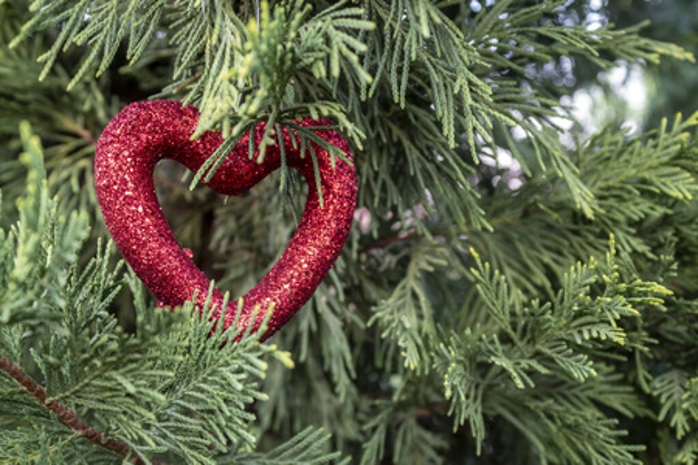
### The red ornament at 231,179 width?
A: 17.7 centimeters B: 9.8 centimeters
B

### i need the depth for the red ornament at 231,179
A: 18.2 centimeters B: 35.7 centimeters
B

